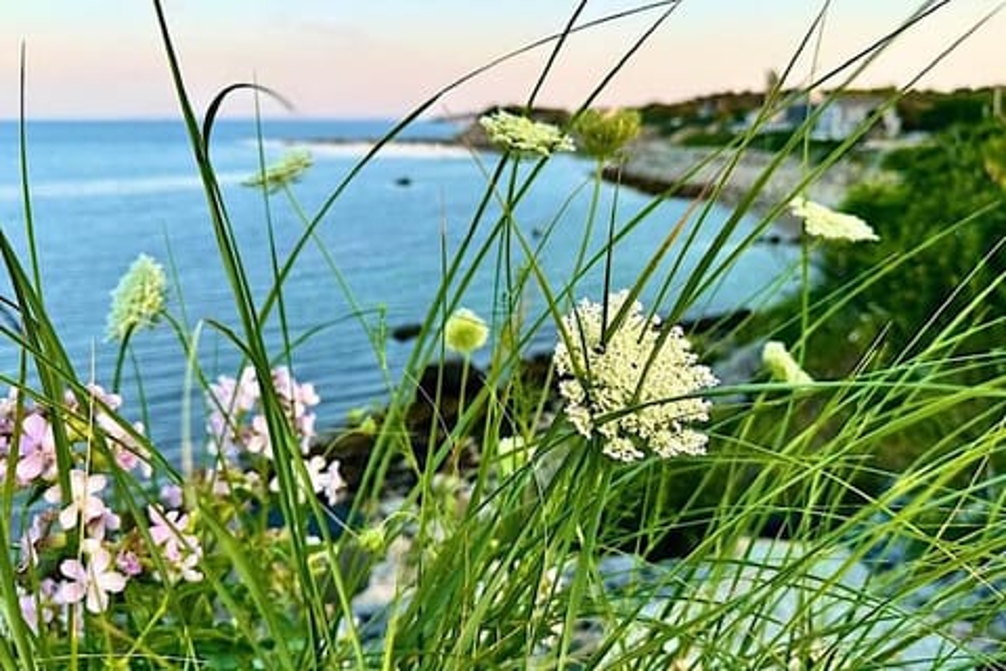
Before the grasp: does the wildflower at (625, 384) fit within a 1in grip aperture?
Answer:
No.
teleop here, will the pink flower at (91, 579) fit between the pads at 2in open?
Answer:
Yes.
Please report the distance between the lens and the pink flower at (91, 579). Reply in plain English.
Answer:
In camera coordinates, the pink flower at (91, 579) has a depth of 35.8in.
